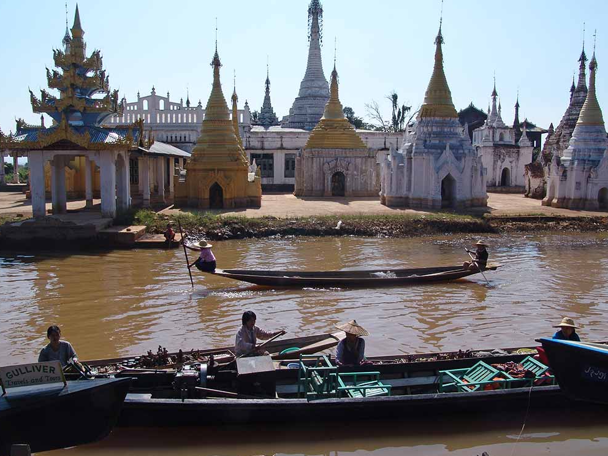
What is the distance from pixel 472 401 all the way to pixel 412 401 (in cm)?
77

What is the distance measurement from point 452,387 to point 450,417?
0.53 m

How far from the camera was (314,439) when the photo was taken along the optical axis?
292 inches

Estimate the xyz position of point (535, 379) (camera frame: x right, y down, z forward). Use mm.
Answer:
(3074, 2002, 8095)

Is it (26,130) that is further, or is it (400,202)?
(400,202)

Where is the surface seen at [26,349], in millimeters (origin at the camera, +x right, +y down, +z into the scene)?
(-4762, 2074, 10415)

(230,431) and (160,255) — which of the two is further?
(160,255)

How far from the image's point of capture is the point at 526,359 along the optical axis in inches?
343

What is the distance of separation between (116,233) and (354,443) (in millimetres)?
14860

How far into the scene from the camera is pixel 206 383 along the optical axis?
7881mm

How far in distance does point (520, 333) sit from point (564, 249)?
11037mm

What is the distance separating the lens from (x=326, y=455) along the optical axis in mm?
7144

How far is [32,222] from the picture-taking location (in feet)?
67.3

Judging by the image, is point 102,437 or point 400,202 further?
point 400,202

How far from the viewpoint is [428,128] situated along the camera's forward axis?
101 ft

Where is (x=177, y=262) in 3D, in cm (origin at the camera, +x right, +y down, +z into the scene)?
(-380, 104, 1829)

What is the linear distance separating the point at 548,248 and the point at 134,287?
14.4 metres

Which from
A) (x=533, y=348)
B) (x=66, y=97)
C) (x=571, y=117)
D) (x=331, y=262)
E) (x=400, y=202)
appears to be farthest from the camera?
(x=571, y=117)

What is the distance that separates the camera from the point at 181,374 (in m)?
7.65

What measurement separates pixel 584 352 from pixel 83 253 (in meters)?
16.5

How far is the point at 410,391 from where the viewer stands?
8.26m

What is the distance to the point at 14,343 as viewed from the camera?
10.7 m

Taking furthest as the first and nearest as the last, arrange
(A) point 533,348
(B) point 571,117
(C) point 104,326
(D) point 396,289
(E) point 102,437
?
(B) point 571,117 > (D) point 396,289 > (C) point 104,326 > (A) point 533,348 > (E) point 102,437
